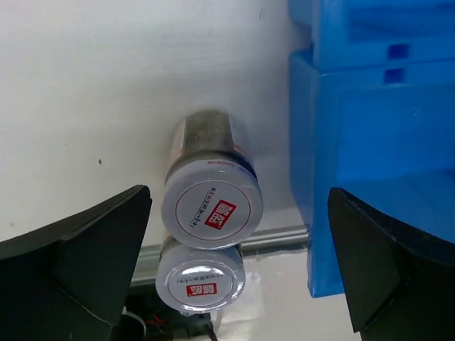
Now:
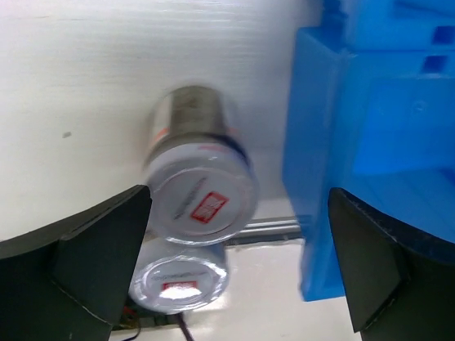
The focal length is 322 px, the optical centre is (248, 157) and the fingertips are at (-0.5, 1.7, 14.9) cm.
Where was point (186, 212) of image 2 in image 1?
[201, 219]
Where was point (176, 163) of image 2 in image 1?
[189, 177]
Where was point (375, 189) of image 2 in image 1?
[379, 193]
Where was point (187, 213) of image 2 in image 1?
[202, 221]
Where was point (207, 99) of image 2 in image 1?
[215, 121]
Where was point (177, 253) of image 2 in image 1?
[197, 257]
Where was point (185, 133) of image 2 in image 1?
[197, 152]
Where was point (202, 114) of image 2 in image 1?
[212, 134]
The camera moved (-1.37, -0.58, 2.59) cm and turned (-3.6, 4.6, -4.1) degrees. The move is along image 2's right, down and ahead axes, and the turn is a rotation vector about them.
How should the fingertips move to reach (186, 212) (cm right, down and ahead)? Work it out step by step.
Match in image 1: (201, 219)
Lens distortion: small
Without the rotation = (201, 219) rotated by (3.6, -4.6, 4.1) degrees = (171, 195)
Parallax in y = 195 - 212 = -17 px
Pixels from centre = 195 - 157 = 38 px
Depth = (focal length * move down - pixels from centre * move ahead) / parallax = (322 * (-0.58) - 38 * 2.59) / (-17) = (-186.76 - 98.42) / (-17) = -285.18 / (-17) = 16.8 cm
Right of the camera = (x - centre x) * depth / focal length = (186 - 248) * 16.8 / 322 = -3.2 cm
Down from the camera = (y - centre y) * depth / focal length = (212 - 157) * 16.8 / 322 = 2.9 cm
From the fingertips = (right, down, depth) - fingertips = (-3.2, 2.9, 16.8) - (-0.5, 1.7, 14.9) = (-2.7, 1.2, 1.9) cm
Between the fingers? no
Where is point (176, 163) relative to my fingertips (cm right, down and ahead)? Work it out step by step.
Match in image 1: (189, 177)
Lens distortion: small
Without the rotation = (189, 177) rotated by (3.6, -4.6, 4.1) degrees = (161, 152)
Parallax in x = 161 - 176 = -15 px
Pixels from centre = 161 - 248 = -87 px
Depth = (focal length * move right - pixels from centre * move ahead) / parallax = (322 * (-1.37) - (-87) * 2.59) / (-15) = (-441.14 - (-225.33)) / (-15) = -215.81 / (-15) = 14.4 cm
Right of the camera = (x - centre x) * depth / focal length = (176 - 248) * 14.4 / 322 = -3.2 cm
Down from the camera = (y - centre y) * depth / focal length = (163 - 157) * 14.4 / 322 = 0.3 cm
From the fingertips = (right, down, depth) - fingertips = (-3.2, 0.3, 14.4) - (-0.5, 1.7, 14.9) = (-2.7, -1.4, -0.5) cm
Between the fingers? maybe
